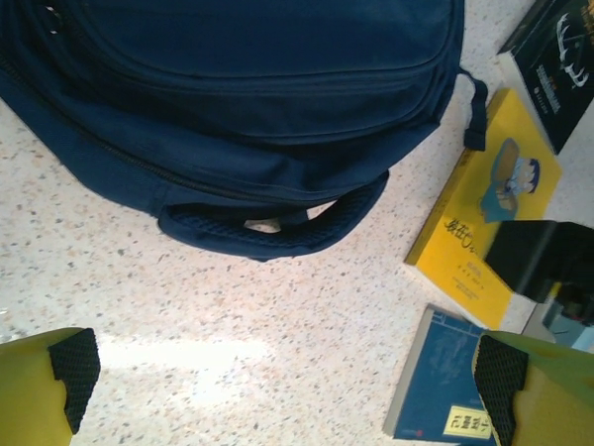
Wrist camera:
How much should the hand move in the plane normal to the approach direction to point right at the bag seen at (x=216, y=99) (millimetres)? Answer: left 34 millimetres, up 34 millimetres
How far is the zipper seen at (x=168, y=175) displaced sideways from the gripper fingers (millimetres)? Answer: left 56 millimetres
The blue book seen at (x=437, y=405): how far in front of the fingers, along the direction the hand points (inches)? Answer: 7.7 inches
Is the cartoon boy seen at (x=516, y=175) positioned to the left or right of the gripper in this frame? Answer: right
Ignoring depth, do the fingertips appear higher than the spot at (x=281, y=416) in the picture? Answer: yes
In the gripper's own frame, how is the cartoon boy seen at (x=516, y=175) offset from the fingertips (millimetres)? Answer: right 248 millimetres, down 82 millimetres, forward 315 millimetres
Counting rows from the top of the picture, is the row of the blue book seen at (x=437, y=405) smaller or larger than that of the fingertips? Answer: larger
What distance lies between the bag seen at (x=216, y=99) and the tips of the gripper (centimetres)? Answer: 13.4 centimetres
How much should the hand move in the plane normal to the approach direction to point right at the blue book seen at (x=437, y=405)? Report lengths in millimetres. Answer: right 161 millimetres, down 290 millimetres
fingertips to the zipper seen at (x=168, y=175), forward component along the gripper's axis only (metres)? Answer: 0.105 metres
